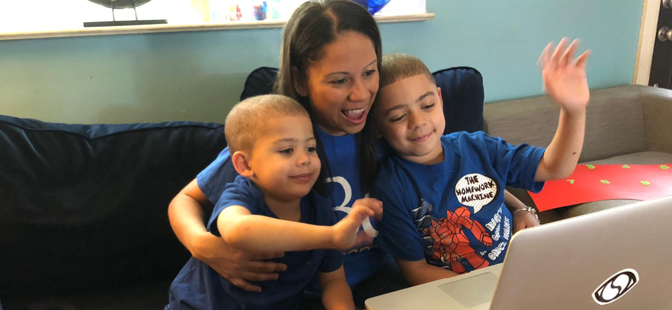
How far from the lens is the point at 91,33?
1.49 metres

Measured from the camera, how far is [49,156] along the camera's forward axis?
1.27m

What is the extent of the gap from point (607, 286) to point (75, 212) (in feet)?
3.84

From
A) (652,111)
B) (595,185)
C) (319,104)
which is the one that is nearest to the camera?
(319,104)

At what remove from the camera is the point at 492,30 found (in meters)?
2.22

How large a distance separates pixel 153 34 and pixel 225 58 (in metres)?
0.24

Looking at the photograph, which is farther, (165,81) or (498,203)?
(165,81)

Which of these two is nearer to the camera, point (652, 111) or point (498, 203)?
point (498, 203)

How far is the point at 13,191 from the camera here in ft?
4.01

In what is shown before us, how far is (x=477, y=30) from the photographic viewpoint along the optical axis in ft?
7.16

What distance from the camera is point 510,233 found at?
1.28 m

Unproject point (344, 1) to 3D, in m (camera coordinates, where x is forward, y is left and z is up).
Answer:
(1.18, -0.02, 0.36)

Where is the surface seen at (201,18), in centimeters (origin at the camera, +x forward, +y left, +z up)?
(182, 48, 49)

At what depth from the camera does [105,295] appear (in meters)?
1.36

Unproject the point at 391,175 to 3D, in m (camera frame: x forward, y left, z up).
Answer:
(1.19, -0.13, -0.05)

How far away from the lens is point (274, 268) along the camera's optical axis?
41.0 inches

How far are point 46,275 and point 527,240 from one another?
3.87 feet

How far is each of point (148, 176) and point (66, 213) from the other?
0.21 m

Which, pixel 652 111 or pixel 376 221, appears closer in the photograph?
pixel 376 221

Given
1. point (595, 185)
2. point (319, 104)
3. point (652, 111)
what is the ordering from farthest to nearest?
point (652, 111)
point (595, 185)
point (319, 104)

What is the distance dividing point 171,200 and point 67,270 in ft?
1.02

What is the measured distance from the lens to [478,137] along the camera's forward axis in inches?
50.6

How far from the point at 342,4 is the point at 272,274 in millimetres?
621
